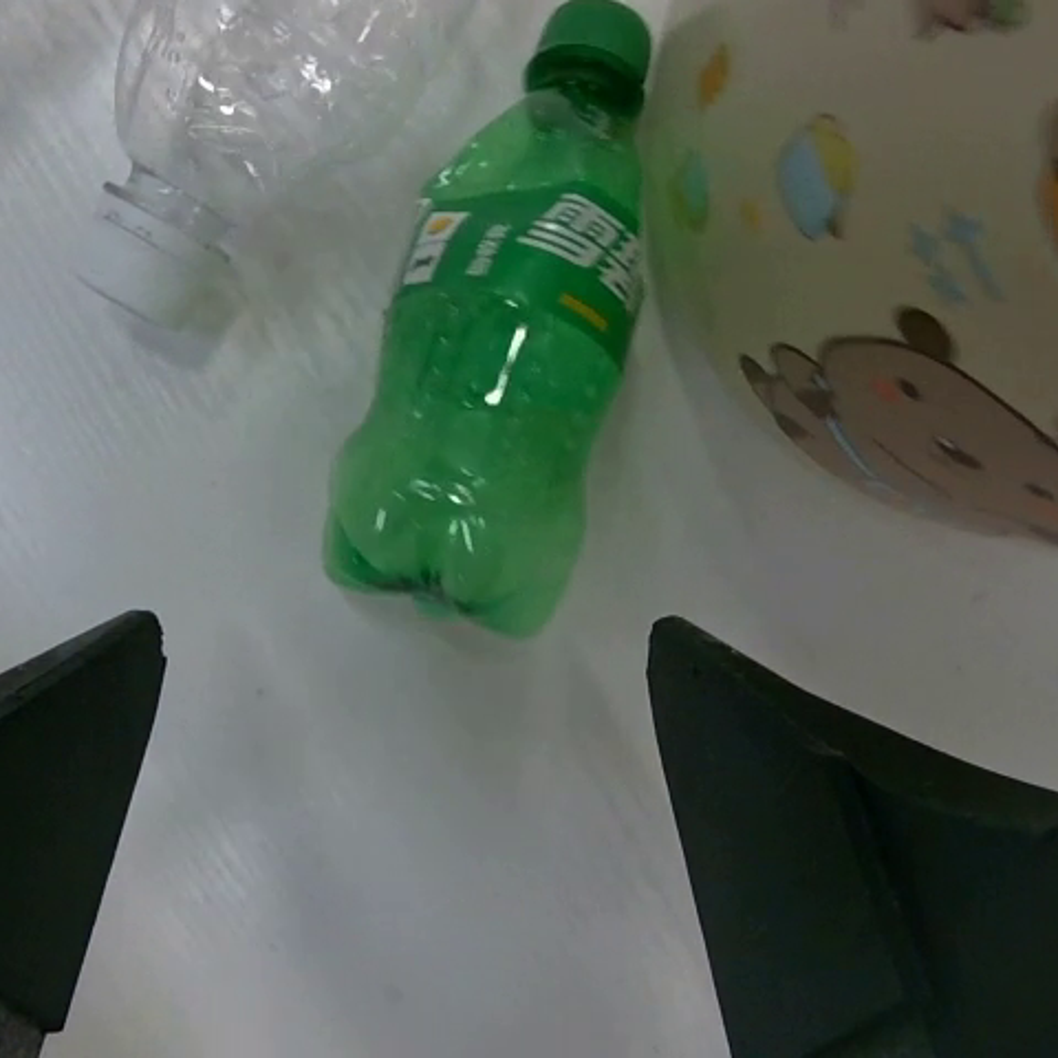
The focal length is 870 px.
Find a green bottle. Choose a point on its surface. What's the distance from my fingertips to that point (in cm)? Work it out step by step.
Where the fingertips would meet: at (399, 634), depth ~ 14.9 cm
Green bottle: at (461, 472), depth ~ 19.3 cm
Ahead = object depth - fingertip depth = 19.3 - 14.9 = 4.4 cm
Right of the fingertips ~ 1.2 cm
Down from the fingertips ~ -3.0 cm
Straight-line distance = sqrt(ahead**2 + right**2 + down**2) = sqrt(4.4**2 + 1.2**2 + (-3.0)**2) = 5.5 cm
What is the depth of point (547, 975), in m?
0.259
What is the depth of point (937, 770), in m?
0.081
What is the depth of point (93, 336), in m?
0.234
